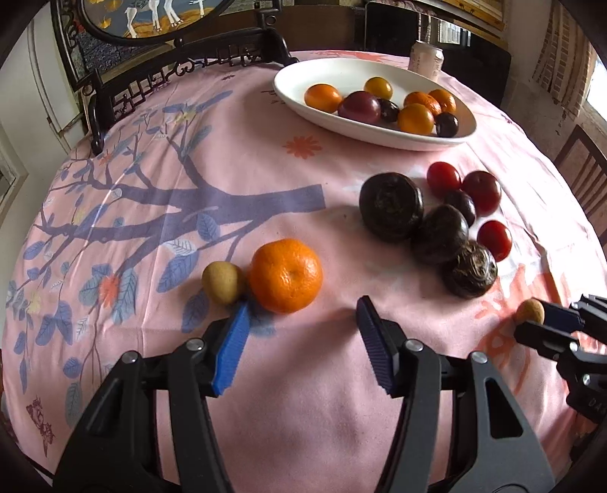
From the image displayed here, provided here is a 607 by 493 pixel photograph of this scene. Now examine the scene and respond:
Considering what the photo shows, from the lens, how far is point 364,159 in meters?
0.19

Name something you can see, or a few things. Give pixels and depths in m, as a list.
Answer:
- small tan fruit [223, 283]: 0.115 m
- orange mandarin [286, 274]: 0.107 m
- dark carved wooden chair [221, 47]: 0.298 m

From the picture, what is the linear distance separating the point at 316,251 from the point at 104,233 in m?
0.19

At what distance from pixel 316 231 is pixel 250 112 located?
17.5 centimetres

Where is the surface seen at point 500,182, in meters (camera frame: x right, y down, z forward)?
(0.220, -0.065, 0.186)

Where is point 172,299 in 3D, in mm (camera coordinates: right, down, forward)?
(-82, 37, 126)

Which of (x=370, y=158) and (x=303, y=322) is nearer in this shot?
(x=303, y=322)

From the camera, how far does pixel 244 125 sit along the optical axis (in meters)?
0.22

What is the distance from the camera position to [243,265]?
14.0 cm

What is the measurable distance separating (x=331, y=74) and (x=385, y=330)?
35.1 cm

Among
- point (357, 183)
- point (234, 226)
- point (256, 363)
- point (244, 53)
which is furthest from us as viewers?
point (244, 53)

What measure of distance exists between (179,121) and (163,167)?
0.10m

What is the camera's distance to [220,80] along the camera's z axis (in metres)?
0.34

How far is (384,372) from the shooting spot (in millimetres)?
72

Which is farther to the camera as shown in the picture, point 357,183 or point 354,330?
point 357,183

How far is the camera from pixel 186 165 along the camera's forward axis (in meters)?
0.19

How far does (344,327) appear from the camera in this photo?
0.391 feet

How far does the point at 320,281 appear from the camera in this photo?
11.4cm
